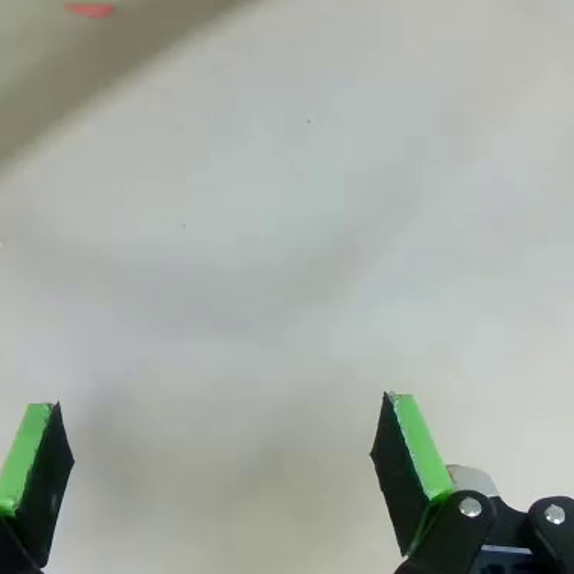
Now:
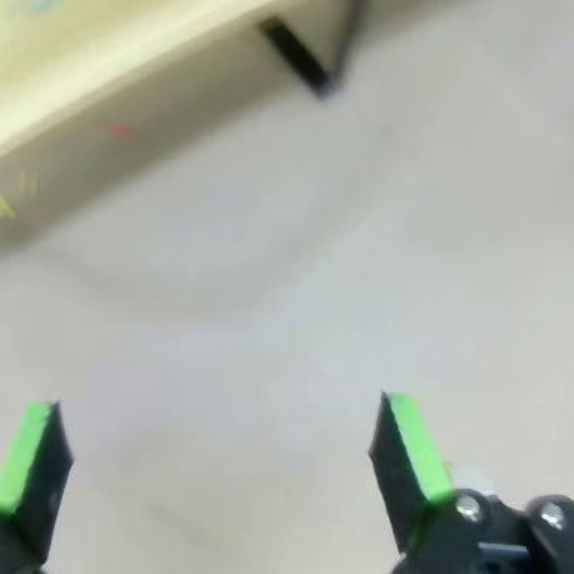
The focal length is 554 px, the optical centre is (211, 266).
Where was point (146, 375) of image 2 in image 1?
[152, 420]
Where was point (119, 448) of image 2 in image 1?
[114, 531]
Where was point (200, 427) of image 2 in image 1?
[242, 503]
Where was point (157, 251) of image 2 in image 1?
[163, 208]
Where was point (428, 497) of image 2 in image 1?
on the gripper
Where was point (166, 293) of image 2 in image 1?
[181, 280]
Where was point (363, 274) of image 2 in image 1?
[514, 241]
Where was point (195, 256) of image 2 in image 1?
[229, 214]
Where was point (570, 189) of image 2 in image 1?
out of view
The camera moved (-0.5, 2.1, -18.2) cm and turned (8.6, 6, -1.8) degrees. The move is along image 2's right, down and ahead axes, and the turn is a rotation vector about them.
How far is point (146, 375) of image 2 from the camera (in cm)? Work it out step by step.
Match in image 1: (152, 420)
Lens distortion: small
Without the rotation = (152, 420) rotated by (-8.6, -6, 1.8) degrees = (81, 515)
Shift in y = 515 - 375 = 140 px
Pixels from centre = 515 - 266 = 249 px
Depth = (focal length · move down - pixels from centre · move ahead) / shift = (554 · 2.1 - 249 · (-18.2)) / 140 = (1163.4 - (-4531.8)) / 140 = 5695.2 / 140 = 40.7 cm
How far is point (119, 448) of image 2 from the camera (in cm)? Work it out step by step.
Match in image 1: (114, 531)
Lens distortion: too large to triangulate
Depth ≈ 39.0 cm
